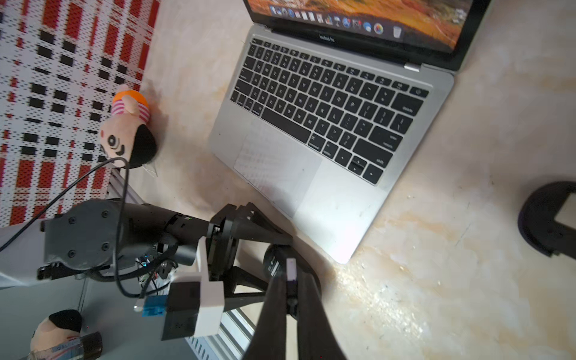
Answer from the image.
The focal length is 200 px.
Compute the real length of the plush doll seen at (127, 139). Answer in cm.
14.6 cm

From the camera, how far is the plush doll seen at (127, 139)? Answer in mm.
425 mm

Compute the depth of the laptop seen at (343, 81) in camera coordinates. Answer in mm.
248 mm

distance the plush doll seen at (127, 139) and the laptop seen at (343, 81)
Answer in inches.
17.6 in

